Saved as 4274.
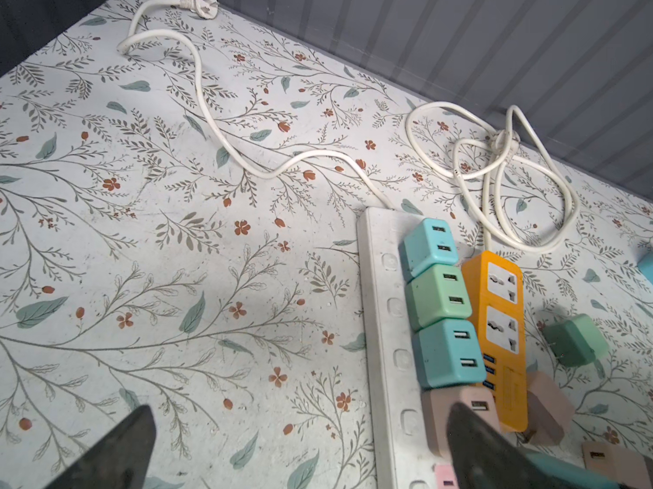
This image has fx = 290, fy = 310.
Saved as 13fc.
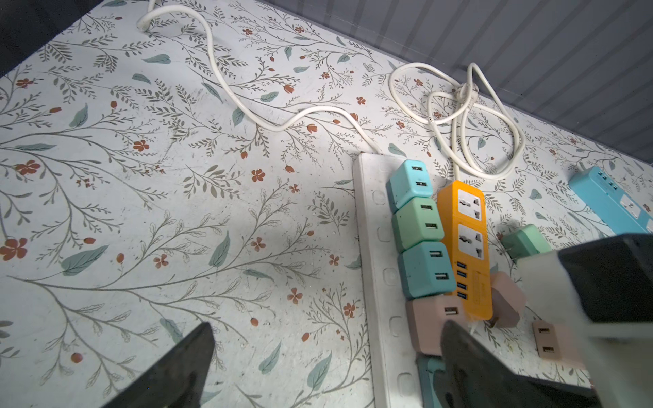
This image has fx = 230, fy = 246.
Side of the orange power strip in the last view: right.
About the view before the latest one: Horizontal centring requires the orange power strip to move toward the left.
